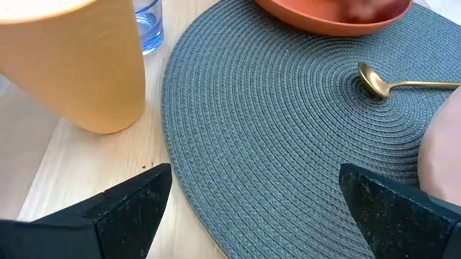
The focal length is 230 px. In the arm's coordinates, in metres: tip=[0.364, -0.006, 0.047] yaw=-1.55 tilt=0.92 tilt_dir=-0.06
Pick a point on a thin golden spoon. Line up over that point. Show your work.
Thin golden spoon: pixel (377, 87)
Where the gripper would land: (239, 202)
Gap right in the image ≈ 0.122 m
Gap up in the image ≈ 0.101 m
Image right, in the arm's axes = (cos(yaw), sin(yaw)) = (cos(-1.55), sin(-1.55)) = (0.021, -1.000)
Image up, in the arm's axes = (-sin(yaw), cos(yaw)) = (1.000, 0.021)
Move = gap right * image right + gap up * image up = 0.122 * (0.021, -1.000) + 0.101 * (1.000, 0.021) = (0.104, -0.120) m
Target = tip + move = (0.364, -0.006) + (0.104, -0.120) = (0.468, -0.126) m
Distance to move = sqrt(0.104^2 + (-0.120)^2) = 0.159 m
Lined up to begin with (within 0.02 m)? 0.159 >= 0.02, so no
